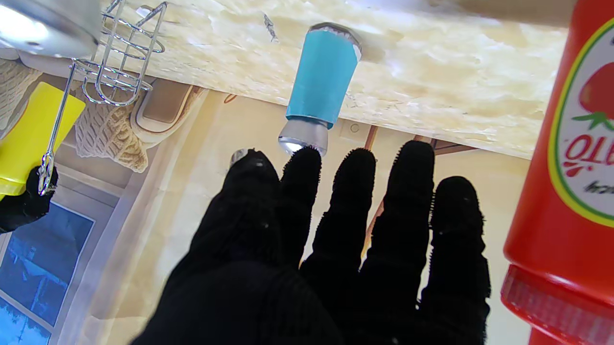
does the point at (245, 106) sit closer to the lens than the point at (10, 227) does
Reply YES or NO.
NO.
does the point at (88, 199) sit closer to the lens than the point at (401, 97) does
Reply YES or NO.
NO.
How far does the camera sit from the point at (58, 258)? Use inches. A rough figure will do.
About 20in.
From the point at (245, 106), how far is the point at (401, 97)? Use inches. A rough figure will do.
They're about 12in apart.
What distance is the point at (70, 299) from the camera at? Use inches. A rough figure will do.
Close to 20in.
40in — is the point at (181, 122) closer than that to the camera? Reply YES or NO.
YES.
